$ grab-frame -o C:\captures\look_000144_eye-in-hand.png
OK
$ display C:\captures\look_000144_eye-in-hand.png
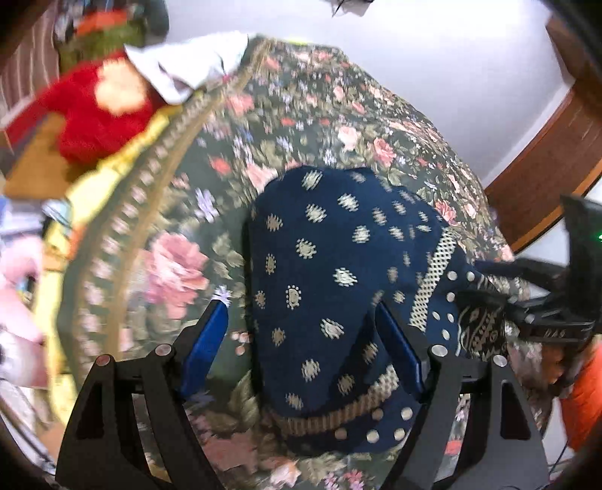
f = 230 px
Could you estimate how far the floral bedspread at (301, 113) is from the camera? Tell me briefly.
Approximately 368 millimeters.
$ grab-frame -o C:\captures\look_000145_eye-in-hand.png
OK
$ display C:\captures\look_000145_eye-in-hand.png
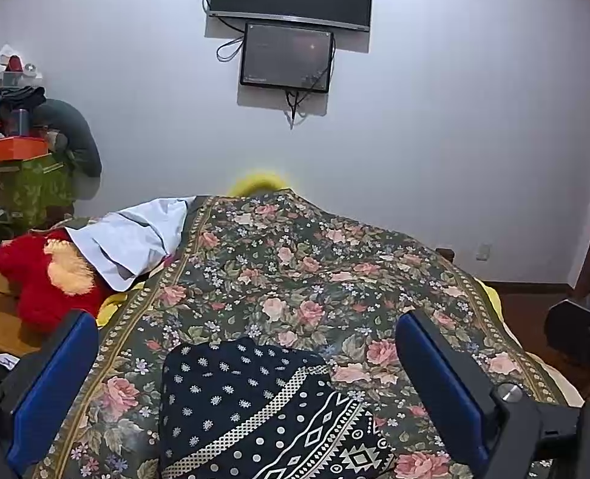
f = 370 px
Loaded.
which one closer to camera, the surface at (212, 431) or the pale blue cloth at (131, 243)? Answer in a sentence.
The surface at (212, 431) is closer to the camera.
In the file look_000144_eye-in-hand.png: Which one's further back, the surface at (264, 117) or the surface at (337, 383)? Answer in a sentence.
The farther one is the surface at (264, 117).
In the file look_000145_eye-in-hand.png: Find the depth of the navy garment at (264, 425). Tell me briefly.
Estimated at 354 millimeters.
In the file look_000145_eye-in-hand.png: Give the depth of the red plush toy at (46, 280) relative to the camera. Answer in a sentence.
The depth is 592 millimeters.
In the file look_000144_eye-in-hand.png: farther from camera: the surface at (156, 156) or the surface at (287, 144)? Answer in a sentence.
I think the surface at (287, 144).
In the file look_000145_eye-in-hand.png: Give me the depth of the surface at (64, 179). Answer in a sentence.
The depth is 1562 millimeters.
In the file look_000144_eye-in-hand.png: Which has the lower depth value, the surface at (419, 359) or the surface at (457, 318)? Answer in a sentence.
The surface at (419, 359) is closer to the camera.
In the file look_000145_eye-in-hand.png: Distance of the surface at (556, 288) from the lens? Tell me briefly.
Maybe 2138 millimeters.
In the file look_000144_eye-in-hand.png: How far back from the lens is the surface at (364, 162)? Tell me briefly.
Maybe 360 millimeters.
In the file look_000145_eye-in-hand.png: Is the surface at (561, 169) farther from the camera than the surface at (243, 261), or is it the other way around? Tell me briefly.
Farther: the surface at (561, 169)
